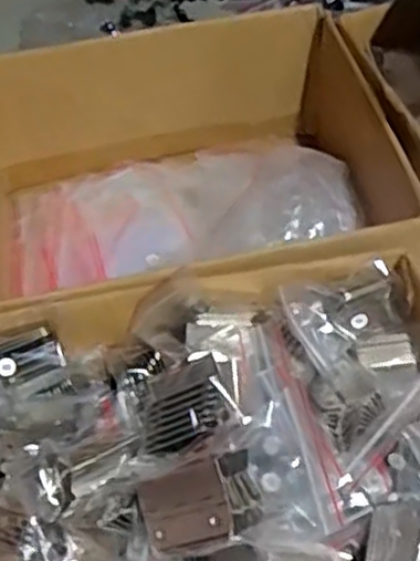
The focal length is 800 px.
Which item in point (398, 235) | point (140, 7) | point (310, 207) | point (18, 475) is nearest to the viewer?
point (18, 475)

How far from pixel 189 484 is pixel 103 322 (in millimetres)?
160

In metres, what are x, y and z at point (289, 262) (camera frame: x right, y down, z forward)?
(0.050, -0.011, 0.510)

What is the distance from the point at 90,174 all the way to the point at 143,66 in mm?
108

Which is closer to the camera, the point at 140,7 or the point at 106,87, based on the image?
the point at 106,87

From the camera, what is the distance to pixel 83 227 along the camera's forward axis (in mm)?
658

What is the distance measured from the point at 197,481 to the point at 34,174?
415 mm

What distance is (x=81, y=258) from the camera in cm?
63.1

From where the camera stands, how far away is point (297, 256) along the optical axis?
20.05 inches

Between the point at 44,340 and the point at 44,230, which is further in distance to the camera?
the point at 44,230

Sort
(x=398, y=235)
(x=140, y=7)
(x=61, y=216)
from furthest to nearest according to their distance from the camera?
(x=140, y=7), (x=61, y=216), (x=398, y=235)

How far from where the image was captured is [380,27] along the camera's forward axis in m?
0.65

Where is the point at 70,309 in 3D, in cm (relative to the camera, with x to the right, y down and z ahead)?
(-8.6, 1.7, 49.8)

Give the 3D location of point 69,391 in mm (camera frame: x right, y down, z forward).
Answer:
(-85, 66, 488)

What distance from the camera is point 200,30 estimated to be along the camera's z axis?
0.66 meters

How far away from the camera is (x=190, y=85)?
688 millimetres

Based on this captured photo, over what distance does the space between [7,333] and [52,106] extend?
25.8 cm

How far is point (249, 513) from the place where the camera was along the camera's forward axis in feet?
1.25

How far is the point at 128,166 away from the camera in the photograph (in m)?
0.71

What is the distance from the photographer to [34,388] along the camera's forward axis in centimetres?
48.2

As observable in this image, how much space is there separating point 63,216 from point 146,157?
0.10 m

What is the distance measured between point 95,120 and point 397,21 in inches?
10.55

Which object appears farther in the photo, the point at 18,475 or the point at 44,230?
the point at 44,230
